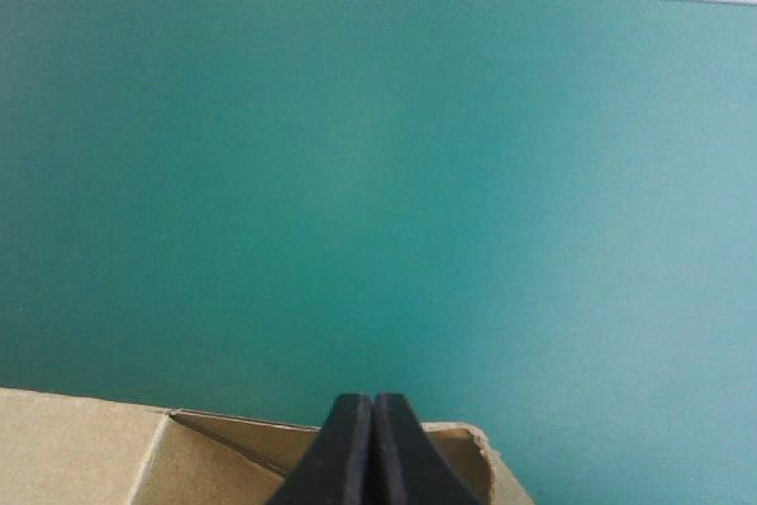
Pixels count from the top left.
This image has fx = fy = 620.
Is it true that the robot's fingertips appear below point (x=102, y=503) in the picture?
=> No.
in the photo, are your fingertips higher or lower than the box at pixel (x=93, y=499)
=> Higher.
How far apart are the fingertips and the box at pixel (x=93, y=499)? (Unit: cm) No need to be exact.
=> Around 13cm.
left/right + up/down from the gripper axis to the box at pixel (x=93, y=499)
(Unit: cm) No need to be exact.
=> Left by 9cm and down by 7cm.
